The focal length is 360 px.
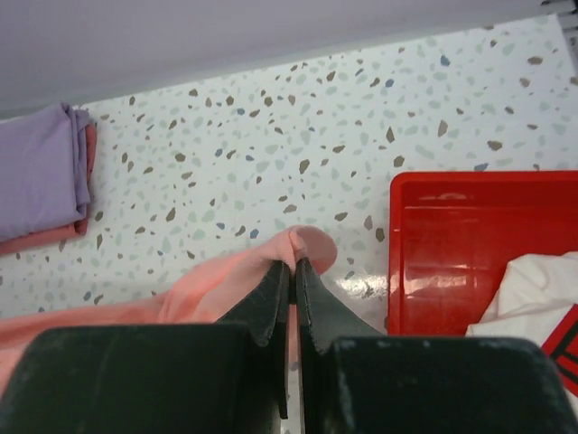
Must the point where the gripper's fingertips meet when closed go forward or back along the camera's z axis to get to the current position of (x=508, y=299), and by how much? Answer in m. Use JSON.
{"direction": "forward", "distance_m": 0.258}

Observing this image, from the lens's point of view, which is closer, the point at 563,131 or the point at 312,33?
the point at 563,131

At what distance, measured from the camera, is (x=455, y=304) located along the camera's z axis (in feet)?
1.45

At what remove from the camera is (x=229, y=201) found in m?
0.56

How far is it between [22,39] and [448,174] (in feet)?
2.29

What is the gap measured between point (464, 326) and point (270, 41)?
1.737 feet

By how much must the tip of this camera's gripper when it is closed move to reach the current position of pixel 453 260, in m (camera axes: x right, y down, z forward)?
(0.205, 0.031, 0.307)

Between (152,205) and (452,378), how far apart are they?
61.3cm

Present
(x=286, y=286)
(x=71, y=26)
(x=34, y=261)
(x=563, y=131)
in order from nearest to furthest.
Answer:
(x=286, y=286) → (x=563, y=131) → (x=71, y=26) → (x=34, y=261)

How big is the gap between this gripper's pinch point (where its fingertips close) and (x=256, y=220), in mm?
394

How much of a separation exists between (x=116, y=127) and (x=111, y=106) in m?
0.05

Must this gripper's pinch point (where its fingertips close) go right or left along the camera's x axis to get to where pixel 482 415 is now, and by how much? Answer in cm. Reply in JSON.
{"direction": "right", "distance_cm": 1.7}

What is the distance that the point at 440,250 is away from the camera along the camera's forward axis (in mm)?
463

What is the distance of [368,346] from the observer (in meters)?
0.03

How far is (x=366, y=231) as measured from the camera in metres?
0.50

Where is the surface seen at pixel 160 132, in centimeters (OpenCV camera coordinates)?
(-24.1, -16.0, 62.8)

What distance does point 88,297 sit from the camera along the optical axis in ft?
1.86

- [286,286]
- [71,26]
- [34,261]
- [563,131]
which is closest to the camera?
[286,286]

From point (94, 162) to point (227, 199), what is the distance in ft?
0.92

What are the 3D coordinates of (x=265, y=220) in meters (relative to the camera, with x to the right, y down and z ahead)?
(-0.047, -0.004, 0.536)

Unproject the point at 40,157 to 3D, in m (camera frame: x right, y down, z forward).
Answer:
(-0.438, -0.111, 0.600)

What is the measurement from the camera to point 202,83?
2.092ft

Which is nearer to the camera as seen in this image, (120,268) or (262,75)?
(120,268)

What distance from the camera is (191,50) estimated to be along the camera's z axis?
0.61 metres

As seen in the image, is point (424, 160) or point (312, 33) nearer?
point (424, 160)

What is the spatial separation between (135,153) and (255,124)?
8.88 inches

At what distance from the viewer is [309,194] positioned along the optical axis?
20.89 inches
